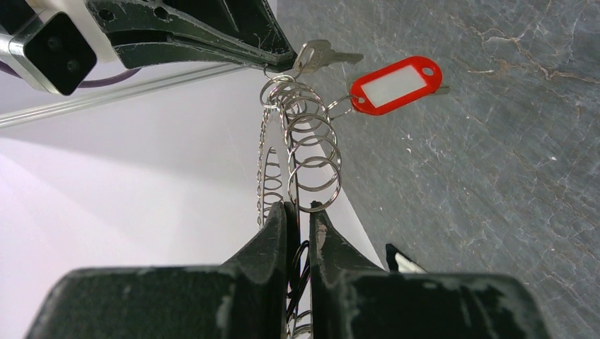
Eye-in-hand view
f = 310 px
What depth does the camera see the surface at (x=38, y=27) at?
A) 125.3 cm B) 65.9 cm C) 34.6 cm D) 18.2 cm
D
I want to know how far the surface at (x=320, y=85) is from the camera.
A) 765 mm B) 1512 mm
A
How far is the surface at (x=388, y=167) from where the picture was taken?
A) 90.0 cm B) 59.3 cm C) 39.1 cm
B
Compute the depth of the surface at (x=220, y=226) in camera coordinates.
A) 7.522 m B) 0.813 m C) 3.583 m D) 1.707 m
B
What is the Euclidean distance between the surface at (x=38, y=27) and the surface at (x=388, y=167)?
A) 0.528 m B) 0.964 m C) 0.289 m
A
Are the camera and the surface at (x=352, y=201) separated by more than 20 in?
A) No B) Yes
B
